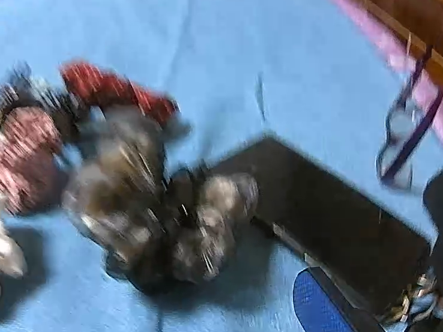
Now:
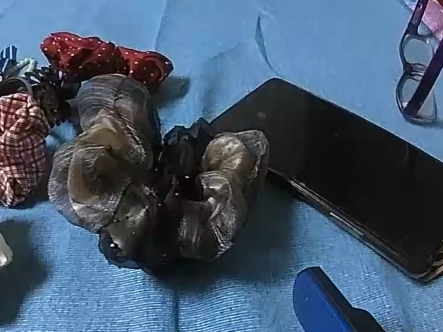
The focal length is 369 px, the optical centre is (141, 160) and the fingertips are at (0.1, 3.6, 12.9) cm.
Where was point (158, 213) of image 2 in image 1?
[161, 236]
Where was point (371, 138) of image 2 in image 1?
[347, 198]
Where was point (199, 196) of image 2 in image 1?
[195, 227]
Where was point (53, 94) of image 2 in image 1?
[65, 116]
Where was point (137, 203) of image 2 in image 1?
[142, 226]
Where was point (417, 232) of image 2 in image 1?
[381, 282]
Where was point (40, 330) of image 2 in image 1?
[32, 330]
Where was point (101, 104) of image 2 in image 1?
[117, 134]
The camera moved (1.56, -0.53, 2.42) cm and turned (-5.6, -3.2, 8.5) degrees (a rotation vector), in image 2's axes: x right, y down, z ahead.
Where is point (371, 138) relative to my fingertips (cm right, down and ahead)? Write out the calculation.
Same point in image 1: (347, 198)
Lens distortion: too large to triangulate
Estimated depth ≈ 19.7 cm
Right of the camera ≈ 14.3 cm
Down from the camera ≈ -1.4 cm
Offset = (right, down, depth) - fingertips = (14.3, -1.4, 19.7) - (0.1, 3.6, 12.9) = (14.2, -5.0, 6.8) cm
If I closed now, would that point be between the fingertips? no
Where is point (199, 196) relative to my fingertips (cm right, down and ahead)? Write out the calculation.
Same point in image 1: (195, 227)
Lens distortion: small
Corrected for the turn = (195, 227) rotated by (5.6, 3.2, -8.5) degrees = (222, 181)
Shift in x = 222 - 199 = 23 px
Pixels from centre = 222 - 141 = 81 px
Depth = (focal length × move right - pixels from centre × move ahead) / shift = (369 × 1.56 - 81 × 2.42) / 23 = (575.64 - 196.02) / 23 = 379.62 / 23 = 16.5 cm
Right of the camera = (x - centre x) × depth / focal length = (199 - 141) × 16.5 / 369 = 2.6 cm
Down from the camera = (y - centre y) × depth / focal length = (196 - 160) × 16.5 / 369 = 1.6 cm
Offset = (right, down, depth) - fingertips = (2.6, 1.6, 16.5) - (0.1, 3.6, 12.9) = (2.5, -2.0, 3.6) cm
If I closed now, would that point be between the fingertips? no
